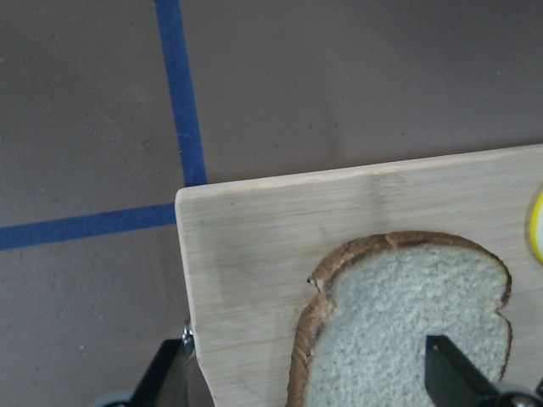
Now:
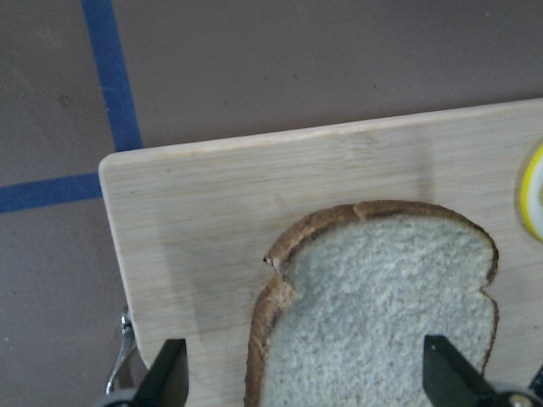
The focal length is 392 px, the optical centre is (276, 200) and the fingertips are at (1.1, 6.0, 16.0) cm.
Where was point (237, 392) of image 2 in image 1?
[280, 399]
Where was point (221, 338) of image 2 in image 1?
[268, 350]
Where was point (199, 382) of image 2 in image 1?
[248, 389]
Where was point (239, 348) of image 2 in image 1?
[283, 359]
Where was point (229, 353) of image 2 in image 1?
[274, 363]
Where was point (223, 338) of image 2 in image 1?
[270, 350]
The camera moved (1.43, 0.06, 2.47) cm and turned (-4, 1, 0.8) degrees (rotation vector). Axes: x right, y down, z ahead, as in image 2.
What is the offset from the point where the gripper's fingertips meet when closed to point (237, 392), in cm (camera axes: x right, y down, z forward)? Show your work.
Match in image 1: (280, 399)
Lens distortion: small
Corrected for the turn = (280, 399) rotated by (4, -1, -0.8) degrees = (276, 366)
Disparity in x = 276 − 237 = 39 px
Pixels from centre = 276 − 276 = 0 px
Depth = (focal length × move right − pixels from centre × move ahead) ÷ disparity = (392 × 1.43 − 0 × 2.47) ÷ 39 = (560.56 − 0) ÷ 39 = 560.56 ÷ 39 = 14.4 cm
Right of the camera = (x − centre x) × depth ÷ focal length = (237 − 276) × 14.4 ÷ 392 = -1.4 cm
Down from the camera = (y − centre y) × depth ÷ focal length = (392 − 200) × 14.4 ÷ 392 = 7.1 cm
From the fingertips = (right, down, depth) − fingertips = (-1.4, 7.1, 14.4) − (1.1, 6.0, 16.0) = (-2.5, 1.1, -1.6) cm
Is that point where the fingertips would close? maybe
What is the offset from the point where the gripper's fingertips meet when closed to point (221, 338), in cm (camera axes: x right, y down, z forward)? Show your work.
Match in image 1: (268, 350)
Lens distortion: small
Corrected for the turn = (268, 350) rotated by (4, -1, -0.8) degrees = (263, 320)
Disparity in x = 263 − 221 = 42 px
Pixels from centre = 263 − 276 = -13 px
Depth = (focal length × move right − pixels from centre × move ahead) ÷ disparity = (392 × 1.43 − (-13) × 2.47) ÷ 42 = (560.56 − (-32.11)) ÷ 42 = 592.67 ÷ 42 = 14.1 cm
Right of the camera = (x − centre x) × depth ÷ focal length = (221 − 276) × 14.1 ÷ 392 = -2.0 cm
Down from the camera = (y − centre y) × depth ÷ focal length = (338 − 200) × 14.1 ÷ 392 = 5.0 cm
From the fingertips = (right, down, depth) − fingertips = (-2.0, 5.0, 14.1) − (1.1, 6.0, 16.0) = (-3.1, -1.0, -1.9) cm
Is that point where the fingertips would close? maybe
